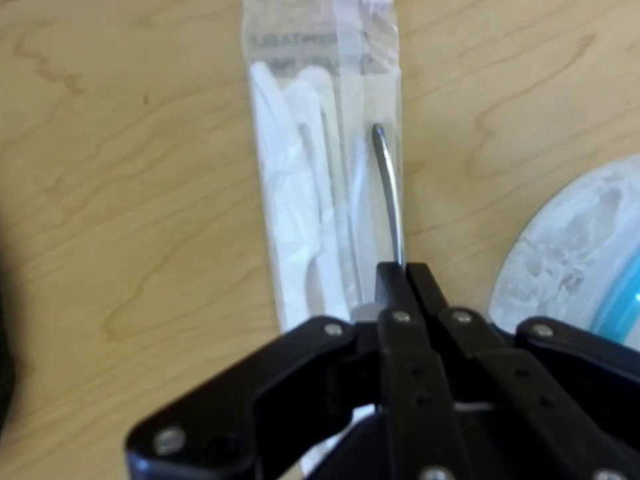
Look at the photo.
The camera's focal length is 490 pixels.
Is pixel (609, 345) more remote from the camera than pixel (401, 145)? Yes or no?
Answer: no
Along the viewing direction, how far away is pixel (334, 109), in mm? Tell me briefly.
Answer: 180 mm or so.
Distance from pixel (505, 276) to pixel (278, 51), in mm? Answer in a sentence.
Answer: They're about 125 mm apart.
Pixel (505, 276) and pixel (278, 51): which one is nearer to the camera? Answer in a sentence.
Answer: Pixel (278, 51) is nearer the lens.
From where this photo was taken, how far away is pixel (481, 203), in mm? Answer in a sentence.
Answer: That's 204 mm.
Judge whether pixel (35, 449) lies more than 400 mm away from the camera. Yes or no?
Answer: no
